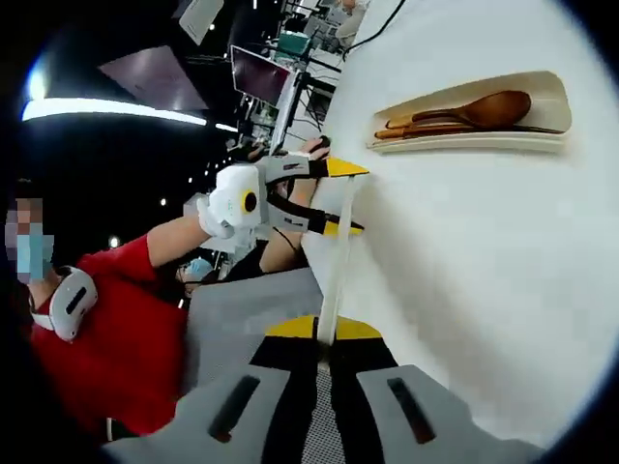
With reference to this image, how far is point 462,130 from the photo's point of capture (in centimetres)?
12.2

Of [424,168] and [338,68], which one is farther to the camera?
[338,68]

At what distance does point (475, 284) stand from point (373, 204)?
6.31 inches

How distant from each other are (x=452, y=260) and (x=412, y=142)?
4.39 inches

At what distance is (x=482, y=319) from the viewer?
9.2cm

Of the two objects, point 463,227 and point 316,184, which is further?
point 316,184

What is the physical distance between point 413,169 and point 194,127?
5074 millimetres

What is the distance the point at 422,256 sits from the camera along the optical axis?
16.0 cm

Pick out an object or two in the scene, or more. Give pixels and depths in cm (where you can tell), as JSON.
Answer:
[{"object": "lid", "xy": [336, 262]}, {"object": "wooden spoon", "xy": [485, 106]}, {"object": "monitor", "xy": [265, 73], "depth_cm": 53.6}]

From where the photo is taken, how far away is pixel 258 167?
0.230 m

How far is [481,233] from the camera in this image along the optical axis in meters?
0.109

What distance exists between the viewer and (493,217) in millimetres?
100

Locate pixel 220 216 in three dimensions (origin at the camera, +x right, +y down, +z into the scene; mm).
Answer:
(-113, -11, 212)

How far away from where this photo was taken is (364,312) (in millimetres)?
221

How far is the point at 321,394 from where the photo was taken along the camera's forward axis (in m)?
0.196

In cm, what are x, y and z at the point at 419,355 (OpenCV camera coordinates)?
(8.3, 10.9, 13.1)

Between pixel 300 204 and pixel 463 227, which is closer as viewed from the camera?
pixel 463 227

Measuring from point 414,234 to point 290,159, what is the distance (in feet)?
0.538
